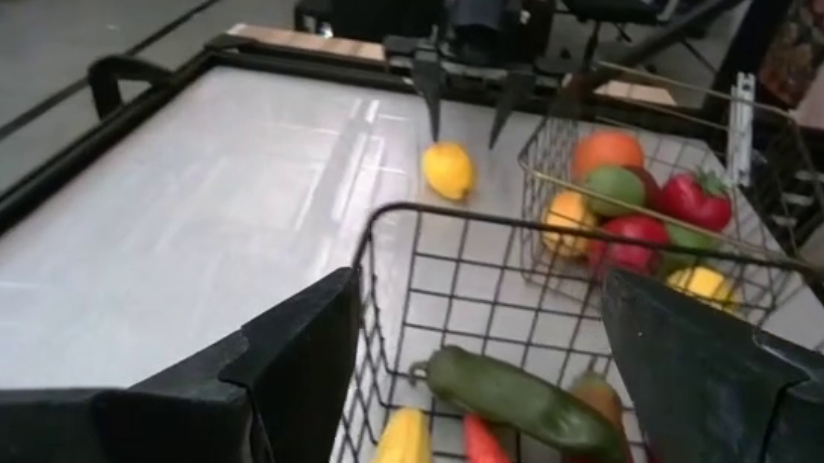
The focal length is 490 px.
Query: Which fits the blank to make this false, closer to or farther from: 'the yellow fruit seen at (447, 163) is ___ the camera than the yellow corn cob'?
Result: closer to
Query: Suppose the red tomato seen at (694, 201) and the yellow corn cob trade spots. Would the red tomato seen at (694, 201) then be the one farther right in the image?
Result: no
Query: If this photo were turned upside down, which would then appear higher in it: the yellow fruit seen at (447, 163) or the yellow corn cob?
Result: the yellow corn cob
